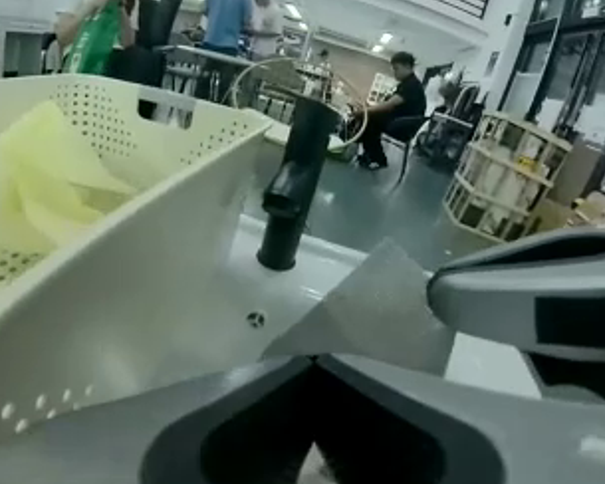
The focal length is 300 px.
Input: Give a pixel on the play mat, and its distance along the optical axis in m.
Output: I can't tell, because I don't see any play mat.
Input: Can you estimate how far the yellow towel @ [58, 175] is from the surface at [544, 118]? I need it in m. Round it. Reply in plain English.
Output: The distance is about 4.5 m.
